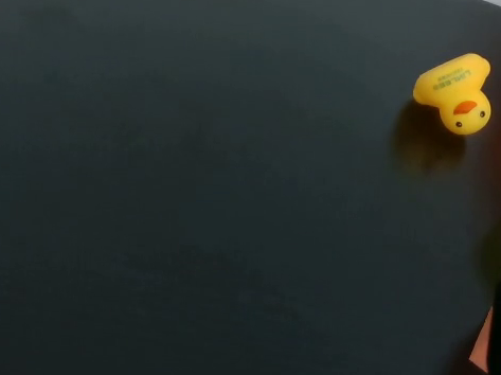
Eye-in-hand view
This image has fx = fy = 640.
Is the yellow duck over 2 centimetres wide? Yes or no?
Yes.
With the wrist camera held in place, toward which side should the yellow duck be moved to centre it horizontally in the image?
Left.
